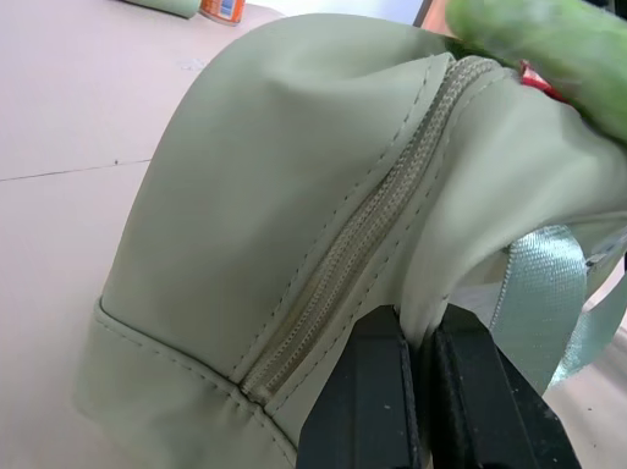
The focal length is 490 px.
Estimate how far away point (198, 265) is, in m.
0.113
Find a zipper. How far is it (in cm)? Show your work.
Location: (333, 280)
Edges: (254, 400), (478, 57)
Apparent size = √((478 - 254)² + (400 - 57)²) = 410 px
Actual size ≈ 9.3 cm
Distance from the camera = focal length · actual size / apparent size = 490 · 9.3 / 410 = 11.1 cm
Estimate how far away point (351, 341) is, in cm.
7.7
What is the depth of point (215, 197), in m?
0.110
